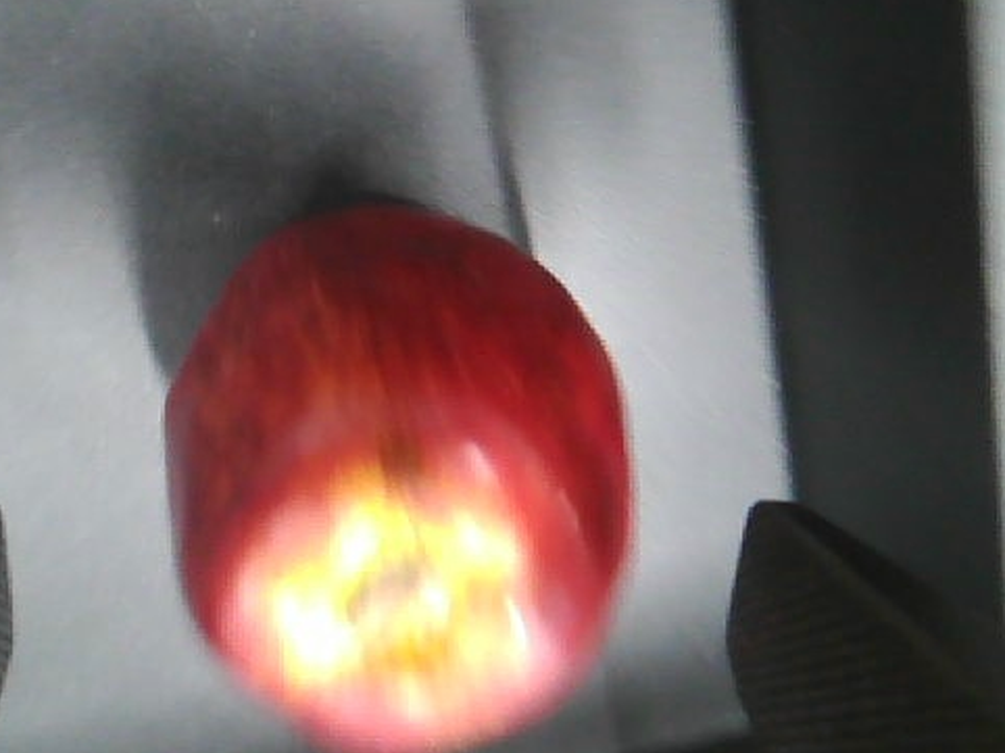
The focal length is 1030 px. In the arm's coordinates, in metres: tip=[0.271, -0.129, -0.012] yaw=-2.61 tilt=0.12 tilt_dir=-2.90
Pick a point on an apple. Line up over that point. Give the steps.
Apple: at (401, 464)
Where the gripper would land: (376, 528)
Offset right in the image ≈ 0.003 m
Offset up in the image ≈ 0.007 m
Image right, in the arm's axes = (cos(yaw), sin(yaw)) = (cos(-2.61), sin(-2.61)) = (-0.862, -0.507)
Image up, in the arm's axes = (-sin(yaw), cos(yaw)) = (0.507, -0.862)
Move = offset right × image right + offset up × image up = 0.003 × (-0.862, -0.507) + 0.007 × (0.507, -0.862) = (0.001, -0.008) m
New position = tip + move = (0.271, -0.129) + (0.001, -0.008) = (0.272, -0.137) m
Distance to move = √(0.001² + (-0.008)²) = 0.008 m
Lined up before moving (within 0.02 m)? 0.008 < 0.02, so yes
